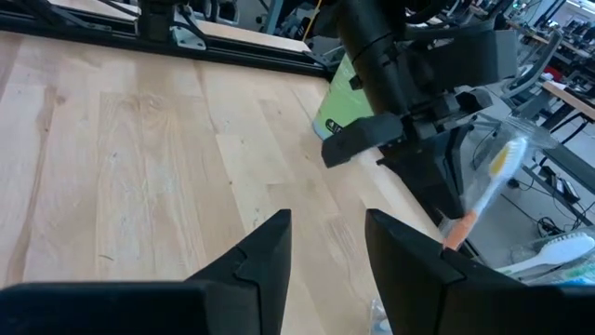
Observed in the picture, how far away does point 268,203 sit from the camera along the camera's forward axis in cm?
37.6

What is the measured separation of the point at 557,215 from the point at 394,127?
307.8 cm

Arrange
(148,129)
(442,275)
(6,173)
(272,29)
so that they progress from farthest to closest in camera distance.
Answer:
(272,29) > (148,129) > (6,173) > (442,275)

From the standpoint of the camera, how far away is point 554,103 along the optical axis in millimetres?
2516

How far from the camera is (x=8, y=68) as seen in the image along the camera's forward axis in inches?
14.86

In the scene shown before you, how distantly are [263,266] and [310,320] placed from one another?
0.860ft

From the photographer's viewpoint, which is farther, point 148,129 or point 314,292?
point 148,129

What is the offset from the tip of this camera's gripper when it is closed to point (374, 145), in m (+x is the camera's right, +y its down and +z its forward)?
(0.037, -0.033, 0.080)

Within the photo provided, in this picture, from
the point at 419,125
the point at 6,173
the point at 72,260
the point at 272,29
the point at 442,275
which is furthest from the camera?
the point at 272,29

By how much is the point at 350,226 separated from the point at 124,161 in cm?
28.7

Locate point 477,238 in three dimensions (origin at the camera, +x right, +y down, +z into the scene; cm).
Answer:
(113.3, 44.3, 189.2)

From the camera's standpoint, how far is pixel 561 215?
8.075 feet

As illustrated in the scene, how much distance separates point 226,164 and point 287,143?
0.12 m

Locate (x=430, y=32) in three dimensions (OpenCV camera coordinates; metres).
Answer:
(0.100, -0.103, 0.225)

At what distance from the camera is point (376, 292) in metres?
0.34

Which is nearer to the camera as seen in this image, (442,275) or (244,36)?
(442,275)

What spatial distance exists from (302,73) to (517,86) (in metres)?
3.10

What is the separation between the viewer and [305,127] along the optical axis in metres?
0.53

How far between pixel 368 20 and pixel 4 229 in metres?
0.35

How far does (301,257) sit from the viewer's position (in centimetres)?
33.9

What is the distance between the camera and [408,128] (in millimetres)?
228

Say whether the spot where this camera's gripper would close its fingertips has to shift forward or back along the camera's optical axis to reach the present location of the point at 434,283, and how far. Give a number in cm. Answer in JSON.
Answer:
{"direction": "back", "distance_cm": 4.8}

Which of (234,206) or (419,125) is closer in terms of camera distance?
(419,125)

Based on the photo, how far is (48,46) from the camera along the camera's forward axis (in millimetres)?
433

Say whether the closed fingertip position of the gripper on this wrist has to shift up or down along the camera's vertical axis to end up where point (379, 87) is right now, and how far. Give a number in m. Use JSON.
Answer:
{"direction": "up", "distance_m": 0.085}

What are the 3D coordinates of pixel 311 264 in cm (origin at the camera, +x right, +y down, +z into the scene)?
(1.5, 10.8, 33.7)

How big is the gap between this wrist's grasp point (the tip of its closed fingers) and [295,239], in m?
0.25
